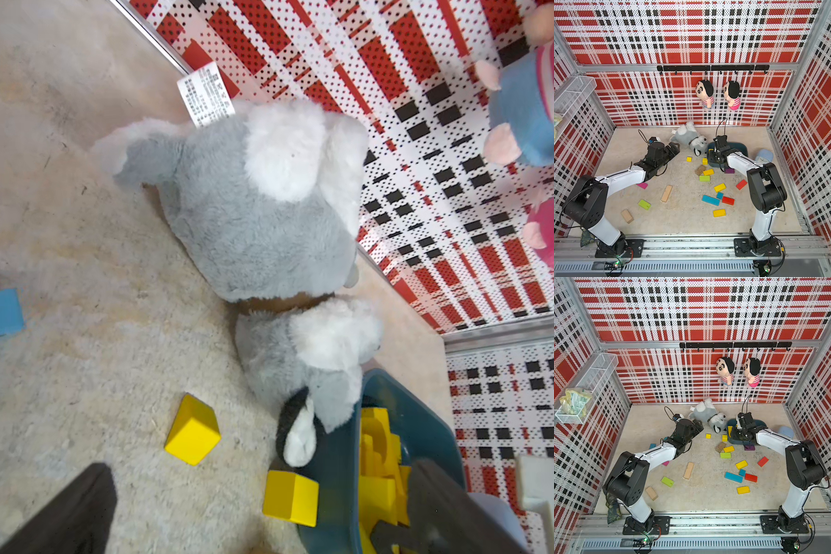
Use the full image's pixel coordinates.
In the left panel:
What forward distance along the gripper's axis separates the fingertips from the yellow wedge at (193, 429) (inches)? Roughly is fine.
4 in
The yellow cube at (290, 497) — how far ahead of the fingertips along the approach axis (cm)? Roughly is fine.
10 cm
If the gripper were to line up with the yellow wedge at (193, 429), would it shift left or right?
Left
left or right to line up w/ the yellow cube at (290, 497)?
Right
